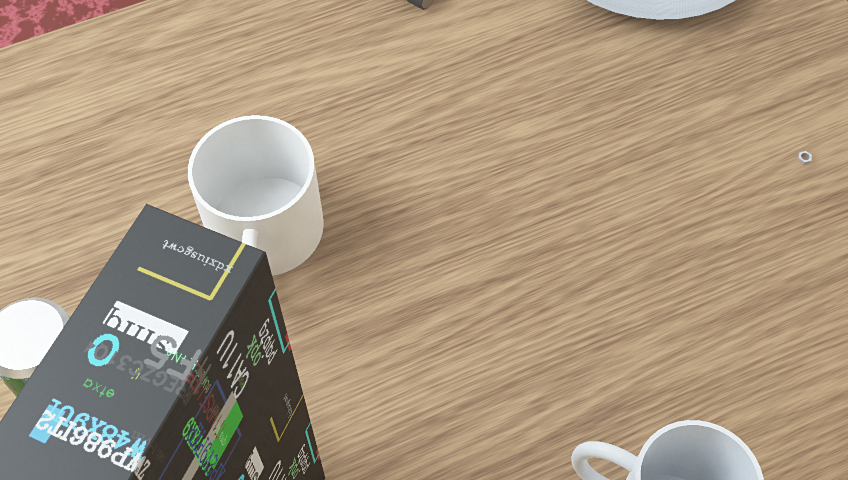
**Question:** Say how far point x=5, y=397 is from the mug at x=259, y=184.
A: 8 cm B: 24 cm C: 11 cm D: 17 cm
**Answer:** B

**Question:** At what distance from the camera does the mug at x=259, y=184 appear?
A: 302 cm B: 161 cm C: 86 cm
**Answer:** C

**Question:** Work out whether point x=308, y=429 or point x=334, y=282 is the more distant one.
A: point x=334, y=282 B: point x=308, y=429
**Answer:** A

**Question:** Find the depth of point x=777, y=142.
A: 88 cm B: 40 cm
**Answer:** A

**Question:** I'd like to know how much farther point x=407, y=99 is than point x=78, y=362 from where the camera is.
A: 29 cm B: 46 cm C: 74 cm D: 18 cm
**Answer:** B

